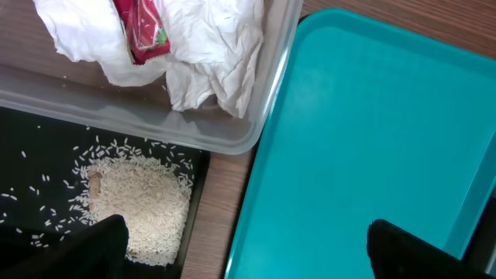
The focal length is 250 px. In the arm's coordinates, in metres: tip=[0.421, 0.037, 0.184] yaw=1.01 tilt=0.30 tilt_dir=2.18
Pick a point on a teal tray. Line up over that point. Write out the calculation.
Teal tray: pixel (377, 148)
Going straight down, the gripper lands at: (227, 140)
Offset right in the picture ≈ 0.180 m
Offset up in the picture ≈ -0.010 m
Picture right, in the arm's axes = (cos(yaw), sin(yaw)) = (cos(1.01), sin(1.01)) = (0.532, 0.847)
Picture up, in the arm's axes = (-sin(yaw), cos(yaw)) = (-0.847, 0.532)
Move = offset right × picture right + offset up × picture up = 0.180 × (0.532, 0.847) + (-0.010) × (-0.847, 0.532) = (0.104, 0.147) m
Target = tip + move = (0.421, 0.037) + (0.104, 0.147) = (0.525, 0.184) m
Distance to move = √(0.104² + 0.147²) = 0.180 m
Lined up already (within 0.02 m)? 0.180 ≥ 0.02, so no
